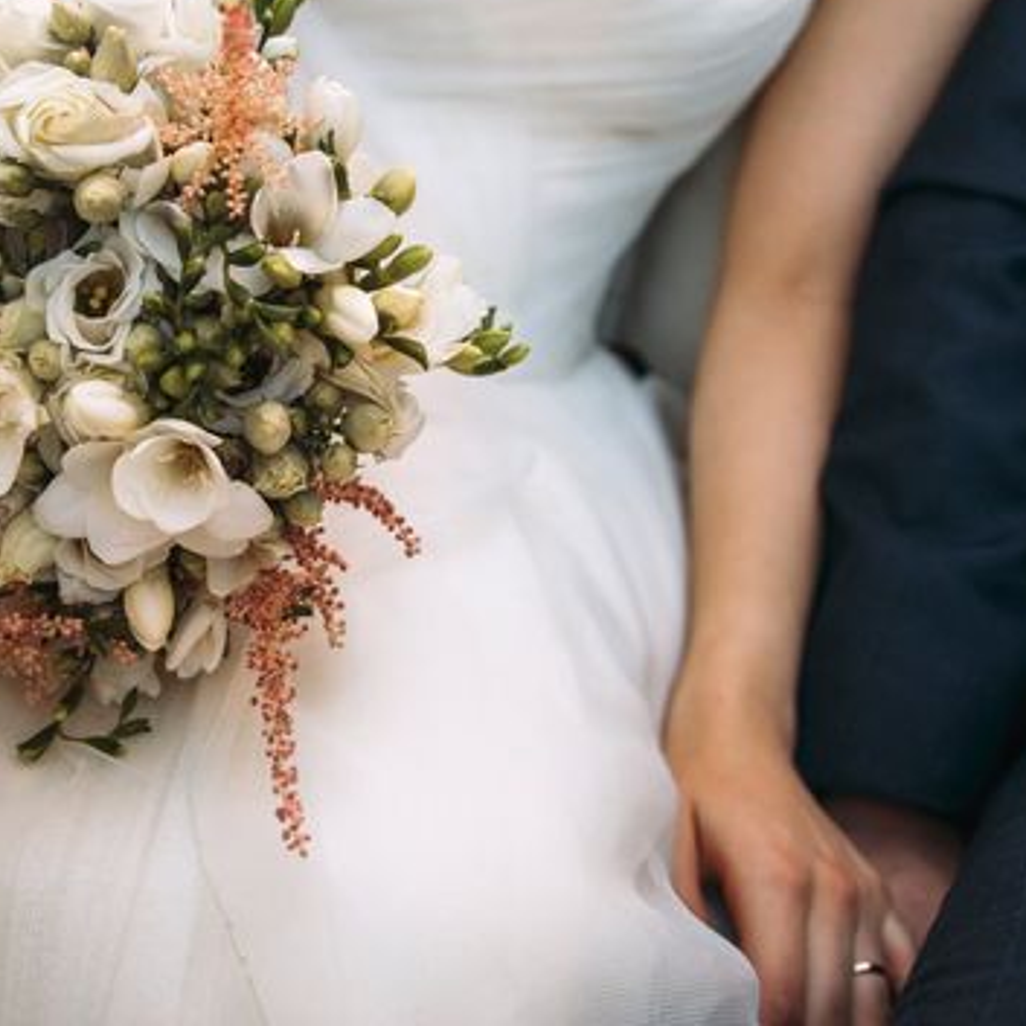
The longest measurement of the white flower near (152, 495) is around 6.8 cm.
The z-distance from the camera to the bridal bouquet near (82, 338) is 73.3 cm.
